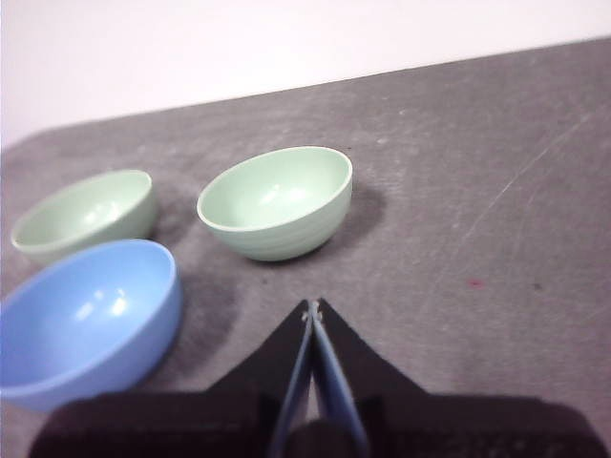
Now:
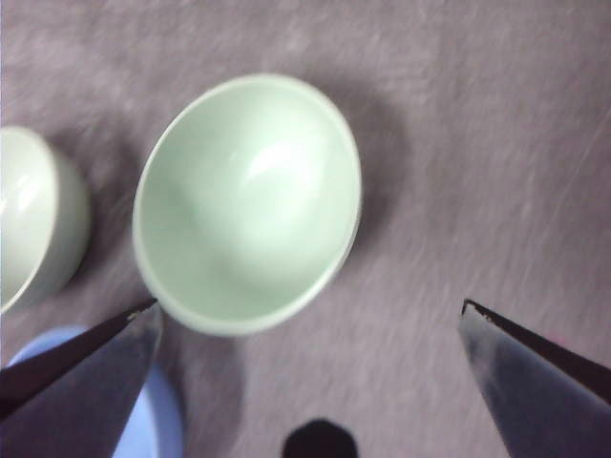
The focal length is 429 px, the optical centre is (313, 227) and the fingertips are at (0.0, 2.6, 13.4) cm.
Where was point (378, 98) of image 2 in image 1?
[367, 188]
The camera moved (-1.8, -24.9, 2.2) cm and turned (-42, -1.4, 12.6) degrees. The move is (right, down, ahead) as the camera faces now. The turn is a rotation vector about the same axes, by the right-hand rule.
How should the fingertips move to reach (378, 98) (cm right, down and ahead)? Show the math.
In image 1: (367, 188)
Lens distortion: small
Without the rotation = (367, 188) rotated by (42, 1.4, -12.6) degrees = (345, -256)
Shift in y = -256 - 98 = -354 px
Pixels from centre = -256 - 227 = -483 px
Depth = (focal length * move down - pixels from centre * move ahead) / shift = (429 * (-24.9) - (-483) * 2.2) / (-354) = (-10682.1 - (-1062.6)) / (-354) = -9619.5 / (-354) = 27.2 cm
Right of the camera = (x - centre x) * depth / focal length = (378 - 313) * 27.2 / 429 = 4.1 cm
Down from the camera = (y - centre y) * depth / focal length = (98 - 227) * 27.2 / 429 = -8.2 cm
Offset = (right, down, depth) - fingertips = (4.1, -8.2, 27.2) - (0.0, 2.6, 13.4) = (4.1, -10.8, 13.8) cm
Is that point where the fingertips would close? no
